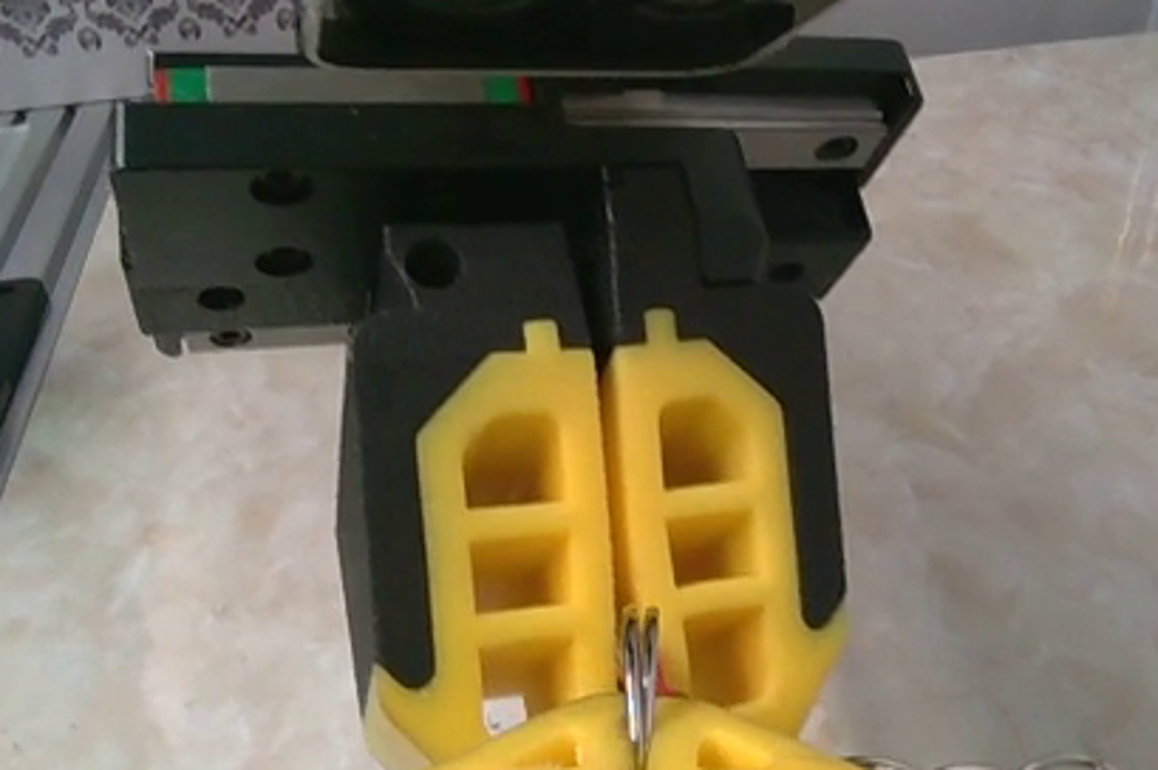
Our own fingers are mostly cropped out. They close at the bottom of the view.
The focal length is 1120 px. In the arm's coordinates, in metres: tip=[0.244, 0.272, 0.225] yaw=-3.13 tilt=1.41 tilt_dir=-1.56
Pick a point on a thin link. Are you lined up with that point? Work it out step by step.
Thin link: pixel (641, 666)
Going straight down, the gripper lands: below the picture
Gap right in the picture ≈ -0.001 m
Gap up in the picture ≈ 0.017 m
Picture right, in the arm's axes = (cos(yaw), sin(yaw)) = (cos(-3.13), sin(-3.13)) = (-1.000, -0.012)
Picture up, in the arm's axes = (-sin(yaw), cos(yaw)) = (0.012, -1.000)
Move = gap right × picture right + gap up × picture up = -0.001 × (-1.000, -0.012) + 0.017 × (0.012, -1.000) = (0.001, -0.017) m
New position = tip + move = (0.244, 0.272) + (0.001, -0.017) = (0.245, 0.255) m
Distance to move = √(0.001² + (-0.017)²) = 0.017 m
Lined up (within 0.02 m)? 0.017 < 0.02, so yes
